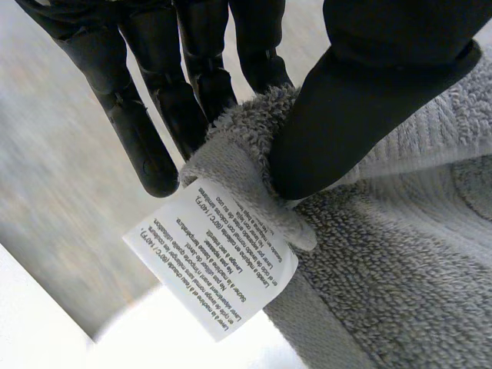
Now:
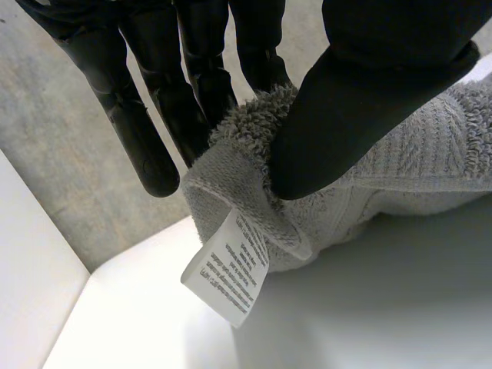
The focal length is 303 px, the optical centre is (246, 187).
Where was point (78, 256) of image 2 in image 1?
[77, 320]
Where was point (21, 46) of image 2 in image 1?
out of view
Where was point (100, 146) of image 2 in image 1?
[90, 191]
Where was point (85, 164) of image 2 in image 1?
[75, 214]
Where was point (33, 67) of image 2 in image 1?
[1, 108]
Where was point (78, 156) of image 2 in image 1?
[65, 206]
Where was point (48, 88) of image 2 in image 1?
[21, 131]
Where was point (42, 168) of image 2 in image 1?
[24, 225]
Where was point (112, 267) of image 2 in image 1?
[118, 332]
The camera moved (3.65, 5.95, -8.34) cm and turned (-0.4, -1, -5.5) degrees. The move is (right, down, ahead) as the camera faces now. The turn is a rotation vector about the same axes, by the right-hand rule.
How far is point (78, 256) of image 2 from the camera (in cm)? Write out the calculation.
Same point in image 1: (77, 320)
Lens distortion: small
Without the rotation = (77, 320) rotated by (0.4, 1, 5.5) degrees = (73, 300)
Shift in y = 300 − 256 = 44 px
Pixels from centre = 300 − 187 = 113 px
Depth = (focal length × move down − pixels from centre × move ahead) ÷ shift = (303 × 5.95 − 113 × (-8.34)) ÷ 44 = (1802.85 − (-942.42)) ÷ 44 = 2745.27 ÷ 44 = 62.4 cm
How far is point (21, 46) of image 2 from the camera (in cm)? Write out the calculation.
Same point in image 1: out of view, so can't triangulate
Depth by eye ≈ 53.0 cm
